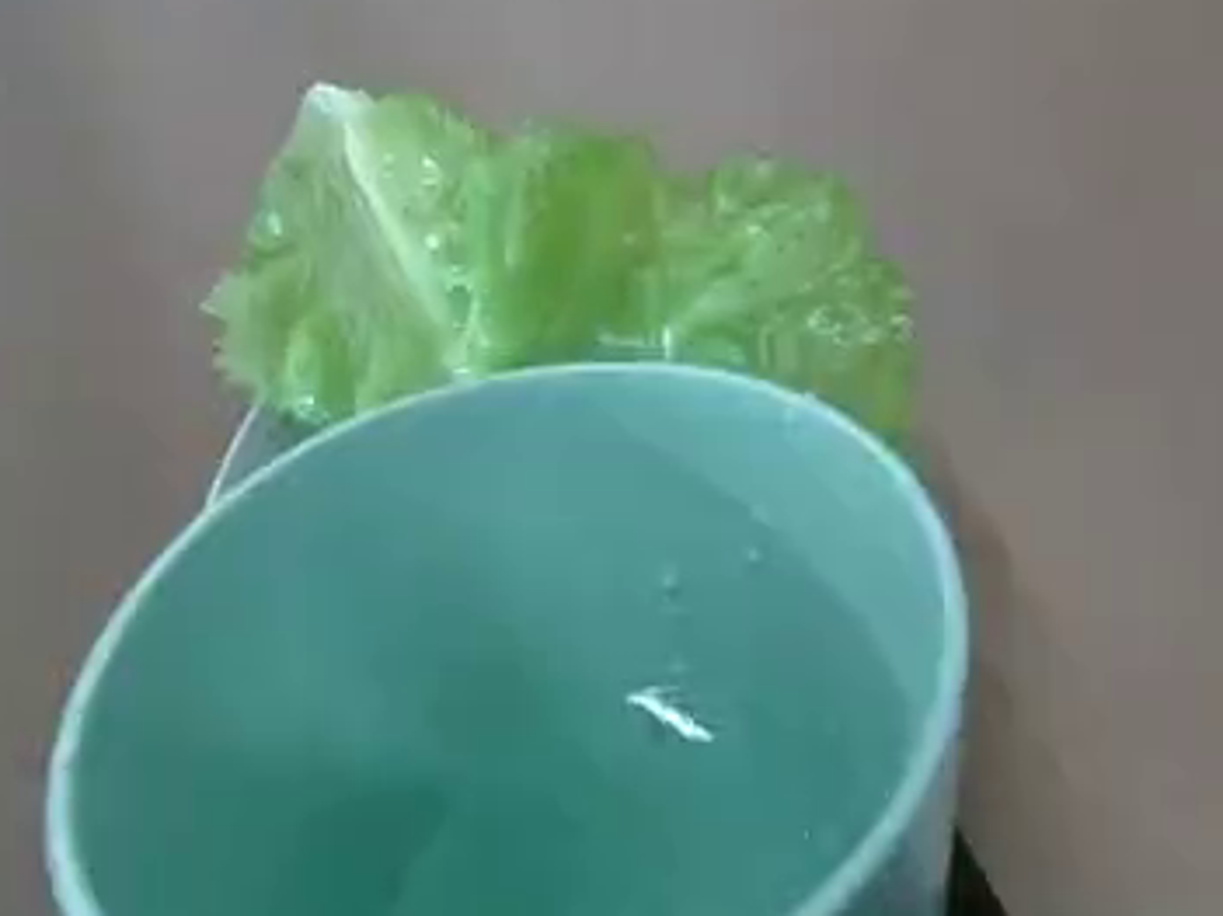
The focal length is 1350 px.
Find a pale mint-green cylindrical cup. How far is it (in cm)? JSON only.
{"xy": [503, 771], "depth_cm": 15.3}
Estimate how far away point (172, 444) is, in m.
0.34
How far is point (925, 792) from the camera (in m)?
0.09
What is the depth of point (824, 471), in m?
0.13
